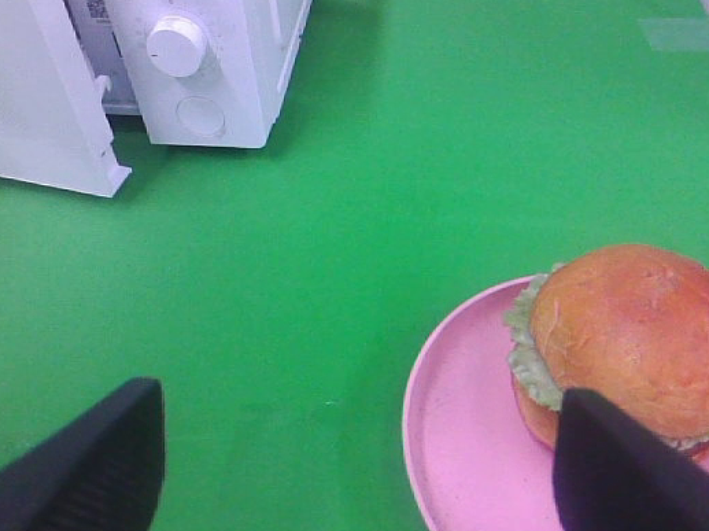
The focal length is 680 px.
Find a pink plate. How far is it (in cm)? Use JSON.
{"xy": [480, 475], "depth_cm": 36.1}
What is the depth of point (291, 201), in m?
0.502
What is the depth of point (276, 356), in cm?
41.5
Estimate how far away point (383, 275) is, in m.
0.455
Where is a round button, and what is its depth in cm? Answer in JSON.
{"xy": [199, 113], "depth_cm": 49.9}
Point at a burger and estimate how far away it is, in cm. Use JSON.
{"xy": [632, 324], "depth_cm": 30.4}
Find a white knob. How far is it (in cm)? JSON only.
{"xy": [176, 43], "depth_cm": 44.1}
